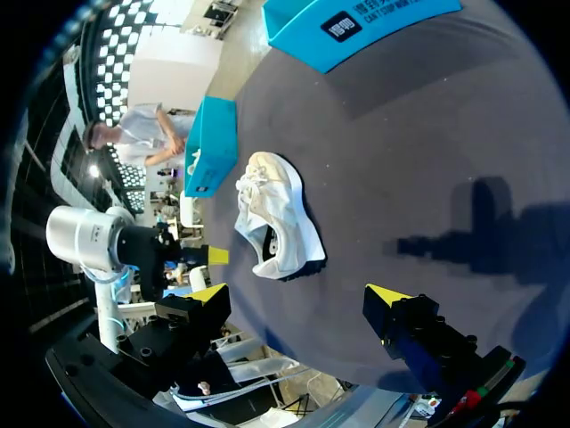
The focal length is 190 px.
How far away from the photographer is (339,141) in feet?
0.973

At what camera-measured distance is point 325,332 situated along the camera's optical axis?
1.111ft

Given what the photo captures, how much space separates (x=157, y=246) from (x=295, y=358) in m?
0.456

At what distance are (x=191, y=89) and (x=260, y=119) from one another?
631.6 centimetres

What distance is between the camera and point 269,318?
0.503 m

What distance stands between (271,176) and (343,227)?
0.167m

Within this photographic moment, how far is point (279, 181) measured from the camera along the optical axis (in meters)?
0.346

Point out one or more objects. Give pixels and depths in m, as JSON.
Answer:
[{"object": "shoe", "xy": [275, 224], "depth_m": 0.306}]

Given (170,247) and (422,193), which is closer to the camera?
(422,193)

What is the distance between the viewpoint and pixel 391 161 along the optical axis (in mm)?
233

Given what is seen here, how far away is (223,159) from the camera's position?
22.31 inches

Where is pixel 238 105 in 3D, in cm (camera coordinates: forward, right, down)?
(61.6, -23.4, -44.8)

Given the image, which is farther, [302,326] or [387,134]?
[302,326]

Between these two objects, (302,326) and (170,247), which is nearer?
(170,247)

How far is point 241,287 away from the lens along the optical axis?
2.081 feet

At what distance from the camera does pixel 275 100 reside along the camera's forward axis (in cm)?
43.1

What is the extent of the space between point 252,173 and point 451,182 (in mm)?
337

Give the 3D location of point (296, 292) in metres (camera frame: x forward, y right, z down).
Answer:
(0.402, -0.003, 0.164)
